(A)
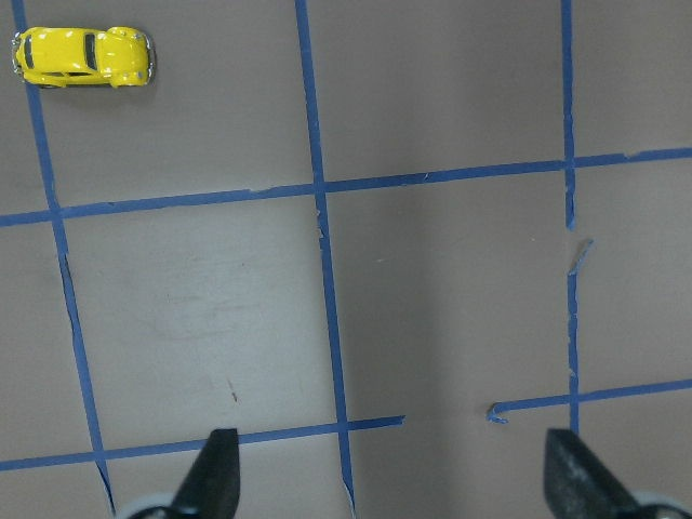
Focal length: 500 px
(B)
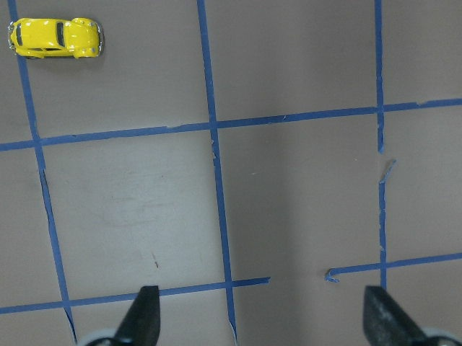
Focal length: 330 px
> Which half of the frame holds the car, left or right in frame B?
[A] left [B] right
[A]
